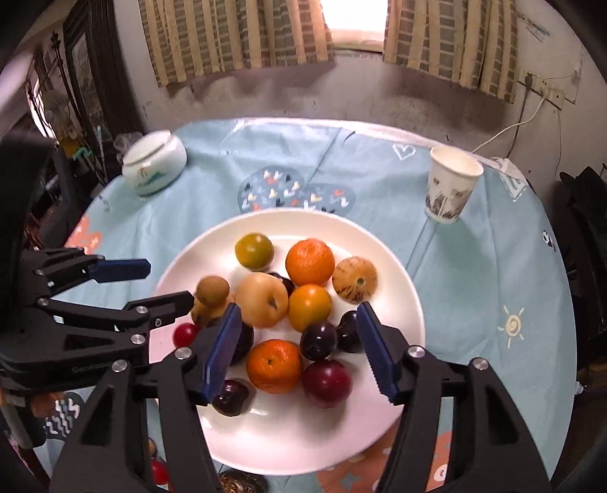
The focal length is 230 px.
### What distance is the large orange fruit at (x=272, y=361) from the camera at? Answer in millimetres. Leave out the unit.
154

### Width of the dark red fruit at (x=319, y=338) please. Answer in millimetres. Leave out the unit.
28

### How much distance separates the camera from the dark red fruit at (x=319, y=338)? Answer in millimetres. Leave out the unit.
156

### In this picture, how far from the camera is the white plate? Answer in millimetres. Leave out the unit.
143

